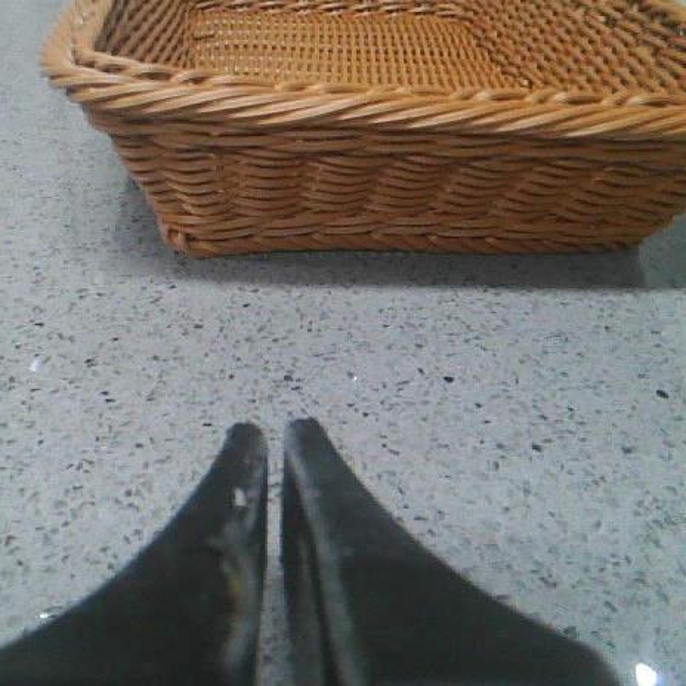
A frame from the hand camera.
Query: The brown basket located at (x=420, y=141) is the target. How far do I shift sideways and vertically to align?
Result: 4.3 centimetres to the right and 4.3 centimetres up to line up with the brown basket located at (x=420, y=141).
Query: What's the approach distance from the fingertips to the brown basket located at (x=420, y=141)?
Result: I'd say 10.7 centimetres.
